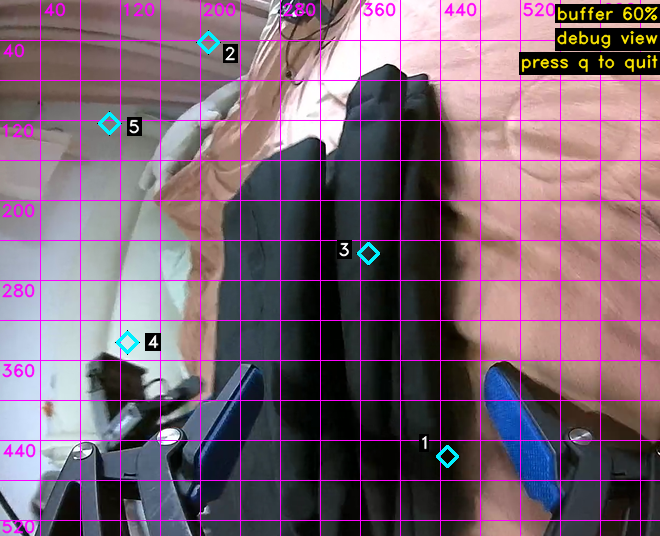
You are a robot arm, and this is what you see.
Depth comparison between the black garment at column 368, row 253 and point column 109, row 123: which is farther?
point column 109, row 123
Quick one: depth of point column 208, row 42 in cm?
128cm
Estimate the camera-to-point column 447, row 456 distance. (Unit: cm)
10cm
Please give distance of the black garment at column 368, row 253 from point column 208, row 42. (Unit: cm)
171cm
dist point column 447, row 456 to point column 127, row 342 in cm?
144cm
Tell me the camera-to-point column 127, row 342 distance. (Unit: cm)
119cm
